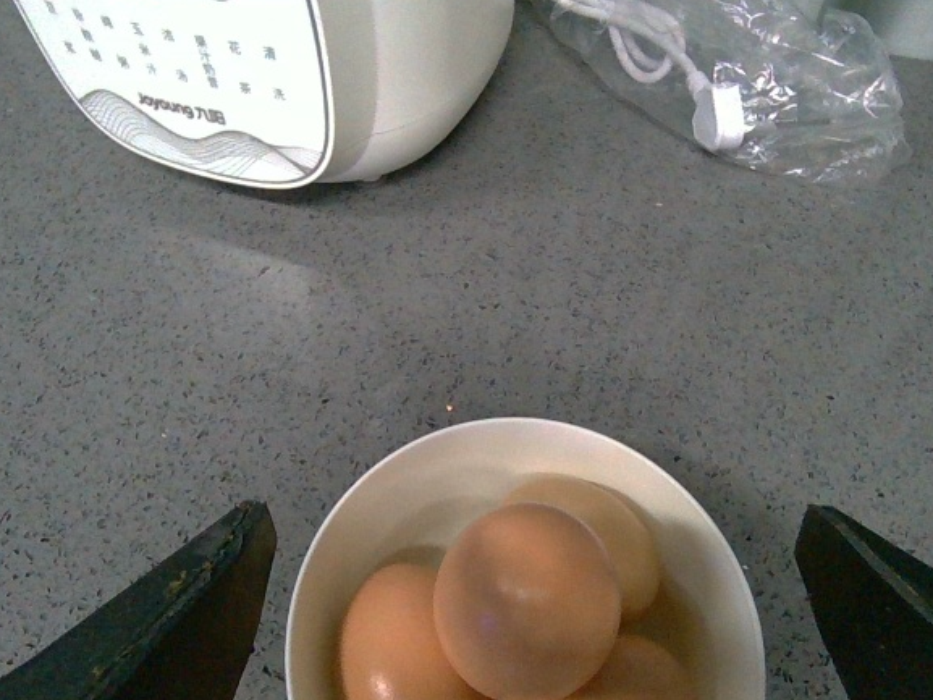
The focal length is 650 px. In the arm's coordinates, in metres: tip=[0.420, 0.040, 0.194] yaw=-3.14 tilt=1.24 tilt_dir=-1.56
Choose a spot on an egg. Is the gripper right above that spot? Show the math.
Egg: at (527, 589)
Where the gripper would land: (517, 608)
Offset right in the image ≈ 0.002 m
Offset up in the image ≈ 0.003 m
Image right, in the arm's axes = (cos(yaw), sin(yaw)) = (cos(-3.14), sin(-3.14)) = (-1.000, -0.002)
Image up, in the arm's axes = (-sin(yaw), cos(yaw)) = (0.002, -1.000)
Move = offset right × image right + offset up × image up = 0.002 × (-1.000, -0.002) + 0.003 × (0.002, -1.000) = (-0.002, -0.003) m
Goal = tip + move = (0.420, 0.040) + (-0.002, -0.003) = (0.418, 0.037) m
Length of the move = √((-0.002)² + (-0.003)²) = 0.004 m
Lined up (within 0.02 m)? 0.004 < 0.02, so yes
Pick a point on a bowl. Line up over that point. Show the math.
Bowl: at (409, 506)
Where the gripper would land: (517, 608)
Offset right in the image ≈ -0.030 m
Offset up in the image ≈ 0.049 m
Image right, in the arm's axes = (cos(yaw), sin(yaw)) = (cos(-3.14), sin(-3.14)) = (-1.000, -0.002)
Image up, in the arm's axes = (-sin(yaw), cos(yaw)) = (0.002, -1.000)
Move = offset right × image right + offset up × image up = -0.030 × (-1.000, -0.002) + 0.049 × (0.002, -1.000) = (0.030, -0.049) m
Goal = tip + move = (0.420, 0.040) + (0.030, -0.049) = (0.450, -0.009) m
Length of the move = √(0.030² + (-0.049)²) = 0.057 m
Lined up to begin with (within 0.02 m)? 0.057 ≥ 0.02, so no
